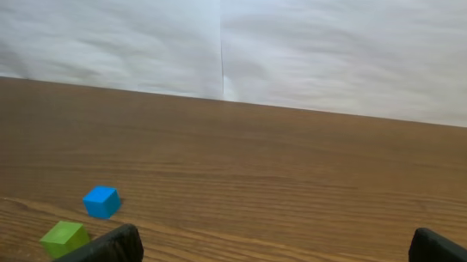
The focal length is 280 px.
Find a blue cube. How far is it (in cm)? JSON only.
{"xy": [101, 200], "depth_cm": 32.2}
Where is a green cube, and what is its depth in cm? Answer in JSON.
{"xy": [65, 237], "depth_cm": 27.1}
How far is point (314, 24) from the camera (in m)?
0.536
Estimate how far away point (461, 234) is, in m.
0.339
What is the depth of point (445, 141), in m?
0.539
